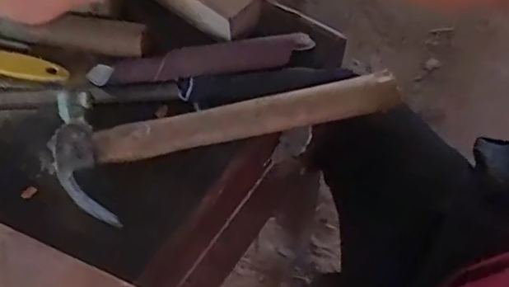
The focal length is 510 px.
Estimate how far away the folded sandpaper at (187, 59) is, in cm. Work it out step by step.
Edge pixels: (86, 75), (313, 47)
True span ≈ 19.7 cm
Span in the image = √((313 − 86)² + (75 − 47)²) = 229 px
Depth = focal length × true span / span in the image = 510 × 19.7 / 229 = 43.9 cm
